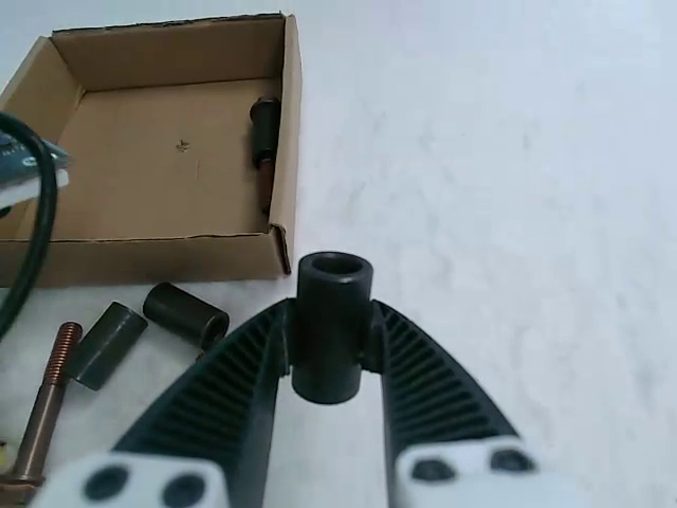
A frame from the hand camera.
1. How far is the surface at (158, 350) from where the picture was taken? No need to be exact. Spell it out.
twenty-two centimetres
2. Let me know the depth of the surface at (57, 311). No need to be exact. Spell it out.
twenty-four centimetres
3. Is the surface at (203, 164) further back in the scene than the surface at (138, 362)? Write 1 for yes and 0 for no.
1
